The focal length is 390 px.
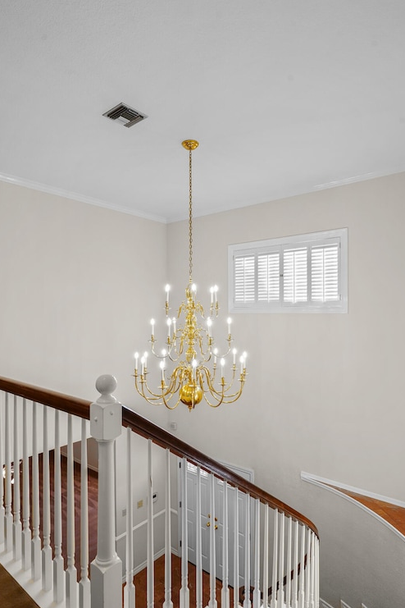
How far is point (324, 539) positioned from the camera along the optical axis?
413 centimetres

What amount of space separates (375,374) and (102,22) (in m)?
3.60

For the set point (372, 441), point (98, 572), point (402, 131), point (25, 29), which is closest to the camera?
point (98, 572)

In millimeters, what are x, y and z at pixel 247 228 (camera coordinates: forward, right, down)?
(4908, 562, -937)

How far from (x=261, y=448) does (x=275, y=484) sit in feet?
1.45

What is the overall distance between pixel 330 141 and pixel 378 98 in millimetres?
649

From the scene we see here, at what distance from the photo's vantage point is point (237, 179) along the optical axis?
4.10m

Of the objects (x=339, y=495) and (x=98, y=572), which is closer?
(x=98, y=572)

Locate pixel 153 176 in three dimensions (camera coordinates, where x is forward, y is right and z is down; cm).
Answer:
(403, -50, -130)

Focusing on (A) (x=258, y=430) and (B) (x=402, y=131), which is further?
(A) (x=258, y=430)

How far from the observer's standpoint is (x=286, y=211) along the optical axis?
4.56 meters

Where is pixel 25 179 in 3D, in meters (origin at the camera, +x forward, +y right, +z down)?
(4.09, -1.84, -1.29)

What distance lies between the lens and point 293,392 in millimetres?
4469

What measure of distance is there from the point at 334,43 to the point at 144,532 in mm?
5956

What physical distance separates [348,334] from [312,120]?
2.16 m

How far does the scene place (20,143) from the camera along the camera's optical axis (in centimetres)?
330

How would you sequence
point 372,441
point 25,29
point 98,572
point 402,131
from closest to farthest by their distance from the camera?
point 98,572 → point 25,29 → point 402,131 → point 372,441

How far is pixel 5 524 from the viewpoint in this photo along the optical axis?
2.01 meters

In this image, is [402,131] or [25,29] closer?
[25,29]

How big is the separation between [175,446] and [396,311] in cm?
302

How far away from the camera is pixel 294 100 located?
263 cm

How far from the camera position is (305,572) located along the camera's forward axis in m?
2.92

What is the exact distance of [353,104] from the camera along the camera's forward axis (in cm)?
267
